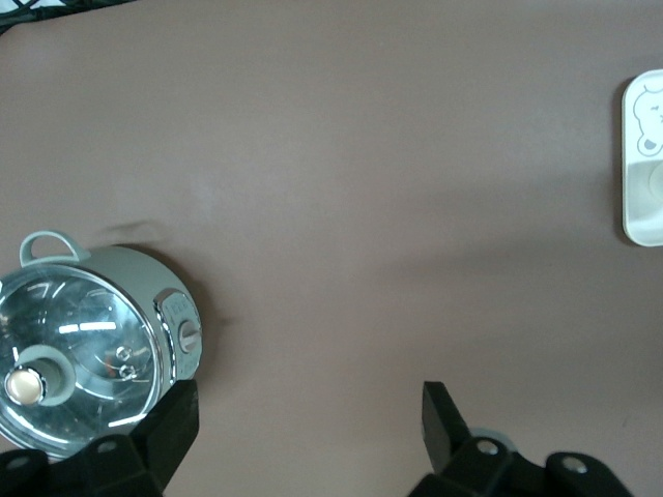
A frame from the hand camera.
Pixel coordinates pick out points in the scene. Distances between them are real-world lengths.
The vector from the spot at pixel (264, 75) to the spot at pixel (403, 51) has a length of 0.186 m.
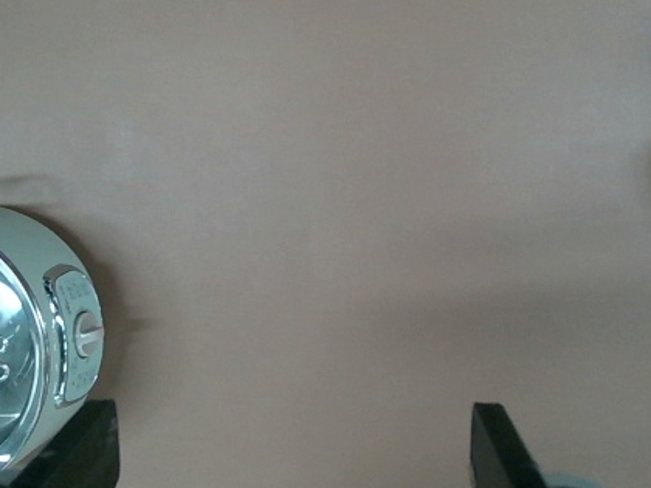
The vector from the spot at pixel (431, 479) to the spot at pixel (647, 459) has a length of 0.227 m.
